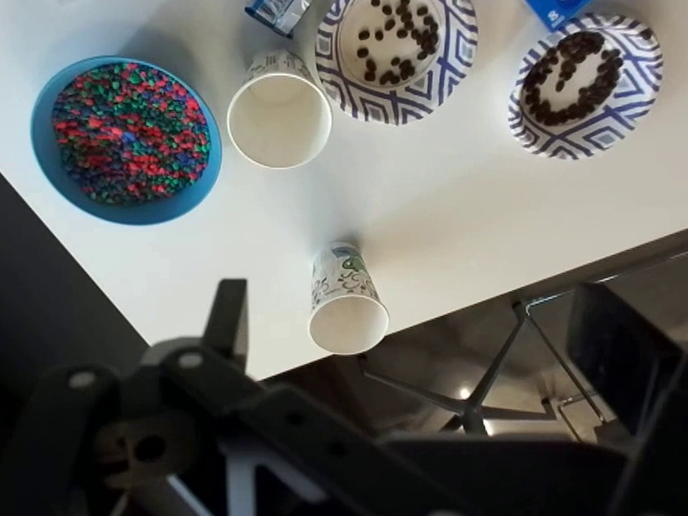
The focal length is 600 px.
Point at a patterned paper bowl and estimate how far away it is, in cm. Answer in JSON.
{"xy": [462, 46], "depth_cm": 55.9}
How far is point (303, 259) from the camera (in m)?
0.731
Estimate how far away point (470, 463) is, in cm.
9.1
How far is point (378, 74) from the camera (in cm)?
59.8
